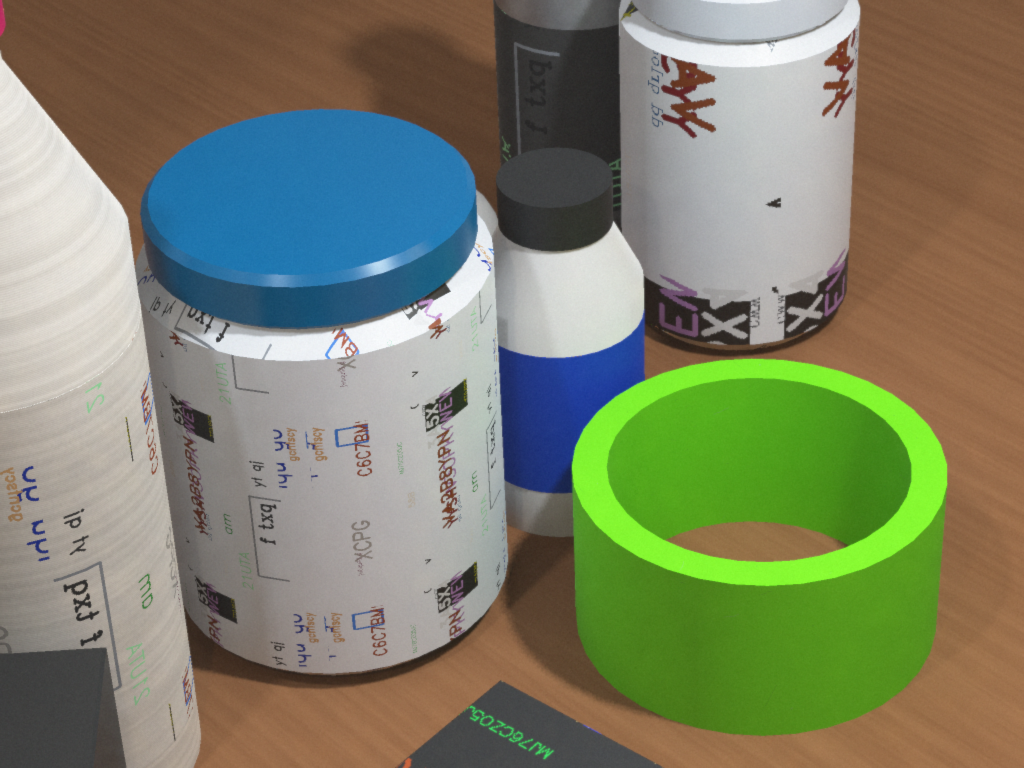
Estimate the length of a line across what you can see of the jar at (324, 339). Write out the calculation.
Physical size ~ 14.2 cm
Endpoints: (292, 111), (372, 670)
Size in pixels = sqrt((372 - 292)**2 + (670 - 111)**2) = 565 px
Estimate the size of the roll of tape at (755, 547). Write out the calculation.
Physical size ~ 9.1 cm
Endpoints: (574, 547), (941, 547)
Size in pixels = 941 - 574 = 367 px
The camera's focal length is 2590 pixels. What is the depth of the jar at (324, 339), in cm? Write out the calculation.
Depth = focal length * physical size / size in pixels = 2590 * 14.2 / 565 = 65.1 cm
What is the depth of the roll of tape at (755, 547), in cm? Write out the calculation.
Depth = focal length * physical size / size in pixels = 2590 * 9.1 / 367 = 64.2 cm
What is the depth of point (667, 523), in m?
0.70
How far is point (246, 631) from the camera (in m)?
0.65
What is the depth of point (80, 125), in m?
0.90
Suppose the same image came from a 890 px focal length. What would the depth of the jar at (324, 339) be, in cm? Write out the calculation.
Depth = focal length * physical size / size in pixels = 890 * 14.2 / 565 = 22.4 cm
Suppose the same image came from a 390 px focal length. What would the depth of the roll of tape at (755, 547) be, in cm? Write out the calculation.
Depth = focal length * physical size / size in pixels = 390 * 9.1 / 367 = 9.7 cm
